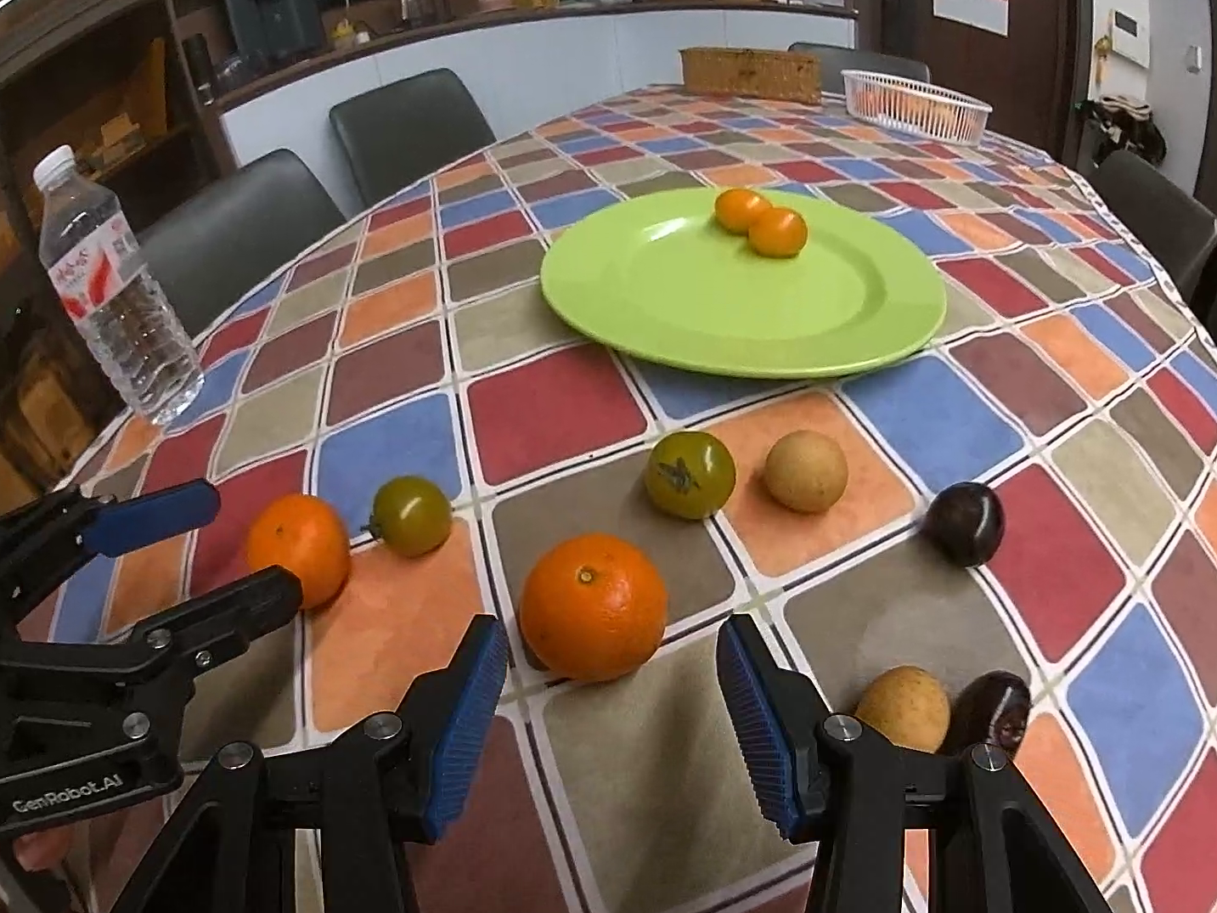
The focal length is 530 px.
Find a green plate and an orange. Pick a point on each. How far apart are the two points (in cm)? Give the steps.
Green plate: at (648, 277), depth: about 27.1 cm
Orange: at (592, 606), depth: about 12.3 cm
Difference across the image: about 14.5 cm
Depth difference = 27.1 - 12.3 = 14.8 cm
Total distance = sqrt(difference across the image^2 + depth difference^2) = sqrt(14.5^2 + 14.8^2) = 20.7 cm
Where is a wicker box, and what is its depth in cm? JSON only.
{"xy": [762, 74], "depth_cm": 67.7}
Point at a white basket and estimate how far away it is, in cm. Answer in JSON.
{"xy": [875, 97], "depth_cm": 56.7}
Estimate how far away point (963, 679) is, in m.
0.123
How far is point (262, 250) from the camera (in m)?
0.648
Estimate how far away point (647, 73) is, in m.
1.544
